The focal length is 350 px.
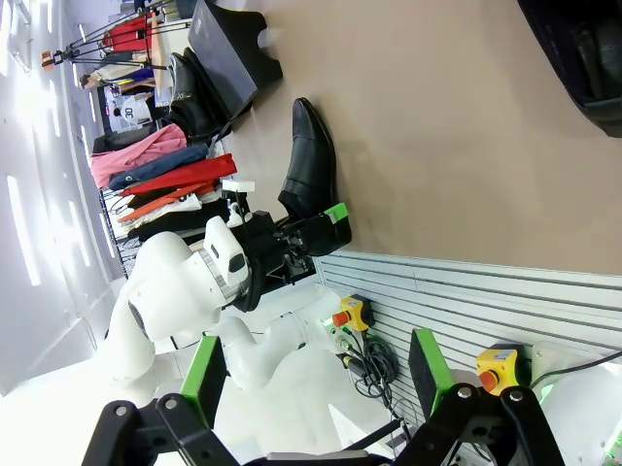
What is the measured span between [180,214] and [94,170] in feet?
2.18

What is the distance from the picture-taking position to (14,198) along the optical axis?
99.87 inches

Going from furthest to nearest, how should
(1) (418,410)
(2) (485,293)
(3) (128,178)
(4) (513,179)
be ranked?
(3) (128,178), (1) (418,410), (2) (485,293), (4) (513,179)

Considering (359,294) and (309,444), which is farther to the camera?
(309,444)

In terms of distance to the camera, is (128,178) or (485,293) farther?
(128,178)

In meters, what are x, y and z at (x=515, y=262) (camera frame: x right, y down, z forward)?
(0.214, 0.024, 0.331)

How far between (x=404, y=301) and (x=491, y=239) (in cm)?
46.1

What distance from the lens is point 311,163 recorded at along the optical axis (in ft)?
1.87

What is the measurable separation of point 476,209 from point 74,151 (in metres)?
6.18

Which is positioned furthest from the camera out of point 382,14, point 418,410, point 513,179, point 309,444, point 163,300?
point 309,444

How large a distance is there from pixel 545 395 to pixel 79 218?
5593 millimetres

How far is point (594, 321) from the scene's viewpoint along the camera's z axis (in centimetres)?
36.5

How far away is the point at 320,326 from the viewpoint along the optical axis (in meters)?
1.02

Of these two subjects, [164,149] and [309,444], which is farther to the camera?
[164,149]

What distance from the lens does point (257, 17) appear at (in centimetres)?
61.0

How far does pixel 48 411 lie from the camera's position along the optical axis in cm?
141.8

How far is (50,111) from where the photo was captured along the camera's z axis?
391.1 centimetres

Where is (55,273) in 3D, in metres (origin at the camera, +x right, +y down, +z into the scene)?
(-2.826, 0.372, 3.146)

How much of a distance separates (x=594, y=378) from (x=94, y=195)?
6.41m

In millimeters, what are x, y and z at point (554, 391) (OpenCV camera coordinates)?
(356, 225, 400)

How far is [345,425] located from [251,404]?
19.57 inches

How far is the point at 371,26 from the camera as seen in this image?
39.2 cm

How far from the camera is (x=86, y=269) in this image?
13.844ft
